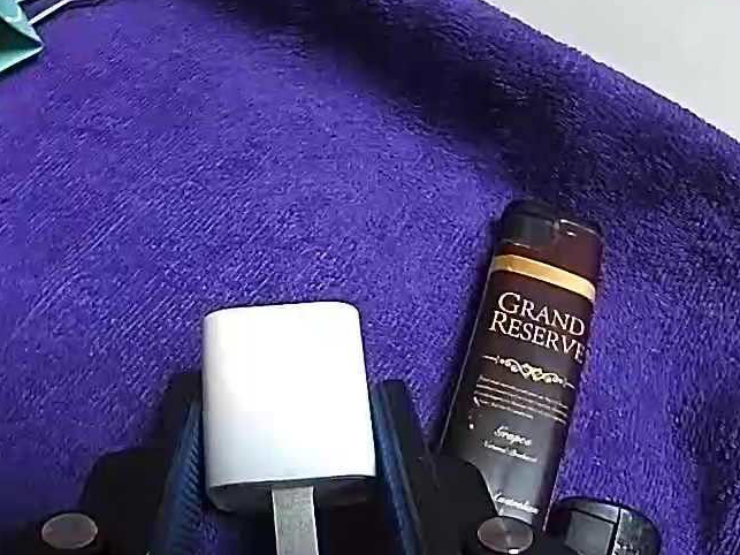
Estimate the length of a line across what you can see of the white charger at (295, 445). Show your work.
Real size ≈ 2.5 cm
Edges: (203, 450), (374, 441)
Size in pixels = √((374 − 203)² + (450 − 441)²) = 171 px
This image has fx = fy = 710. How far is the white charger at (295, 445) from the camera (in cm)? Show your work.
Distance from the camera = focal length × real size / size in pixels = 710 × 2.5 / 171 = 10.4 cm
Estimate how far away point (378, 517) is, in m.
0.12
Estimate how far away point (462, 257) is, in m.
0.14
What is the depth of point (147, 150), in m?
0.16
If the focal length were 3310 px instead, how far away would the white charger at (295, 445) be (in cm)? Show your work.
Distance from the camera = focal length × real size / size in pixels = 3310 × 2.5 / 171 = 48.4 cm
